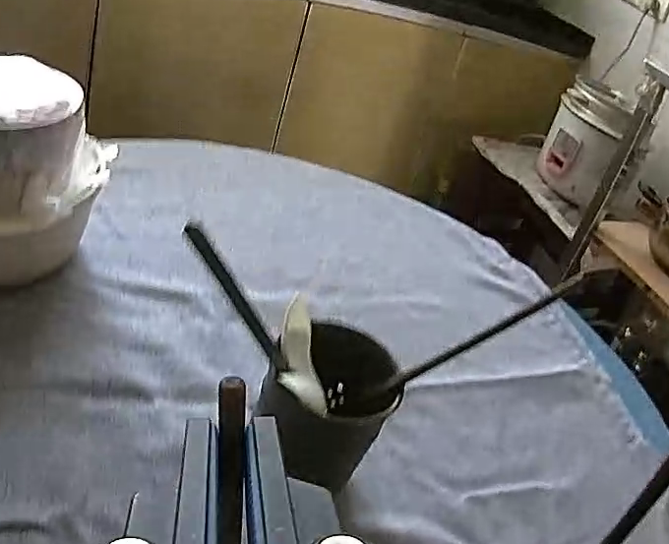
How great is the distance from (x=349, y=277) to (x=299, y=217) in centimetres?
10.0

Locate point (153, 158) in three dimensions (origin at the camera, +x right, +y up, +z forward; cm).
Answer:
(-20.3, 13.0, 65.8)

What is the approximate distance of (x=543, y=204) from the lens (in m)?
1.25

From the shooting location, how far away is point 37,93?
15.40 inches

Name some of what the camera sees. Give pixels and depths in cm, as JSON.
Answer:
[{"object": "dark cup", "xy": [335, 423], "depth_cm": 30.9}, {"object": "white spoon", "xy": [301, 364], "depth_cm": 32.4}]

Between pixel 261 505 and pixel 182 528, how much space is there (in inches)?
0.56

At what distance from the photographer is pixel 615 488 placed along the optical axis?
463 mm

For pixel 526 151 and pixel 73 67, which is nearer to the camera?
pixel 73 67

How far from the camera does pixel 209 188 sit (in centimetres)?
64.0

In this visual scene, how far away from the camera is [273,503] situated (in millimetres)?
90

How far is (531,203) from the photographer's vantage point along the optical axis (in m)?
1.28

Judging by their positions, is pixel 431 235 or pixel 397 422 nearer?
pixel 397 422

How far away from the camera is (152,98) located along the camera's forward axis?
1.13m

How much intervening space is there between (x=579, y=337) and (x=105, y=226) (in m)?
0.51

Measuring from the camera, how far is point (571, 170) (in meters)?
1.23

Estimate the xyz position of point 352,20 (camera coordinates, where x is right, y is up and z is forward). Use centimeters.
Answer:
(5.3, 52.4, 119.4)

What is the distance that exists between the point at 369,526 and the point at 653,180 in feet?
4.17

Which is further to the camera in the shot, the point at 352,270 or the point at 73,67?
the point at 73,67
